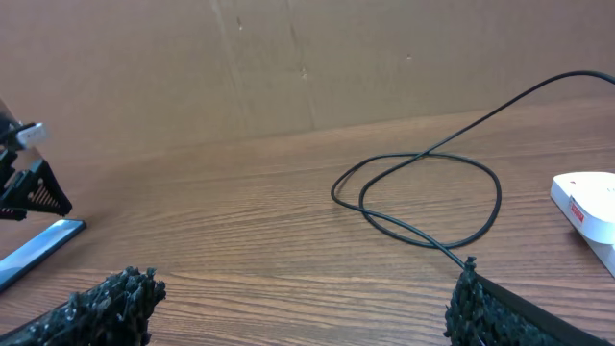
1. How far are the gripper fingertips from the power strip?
35.0 centimetres from the fingertips.
